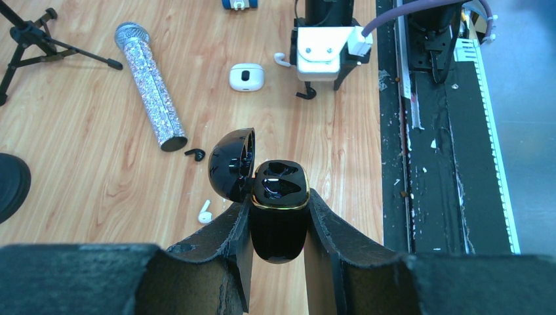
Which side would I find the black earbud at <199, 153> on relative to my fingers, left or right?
left
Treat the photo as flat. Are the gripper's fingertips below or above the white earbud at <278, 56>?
below
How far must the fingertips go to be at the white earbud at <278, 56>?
35.6 centimetres
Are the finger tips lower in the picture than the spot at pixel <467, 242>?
no
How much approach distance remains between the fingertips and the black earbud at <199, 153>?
17.7 centimetres
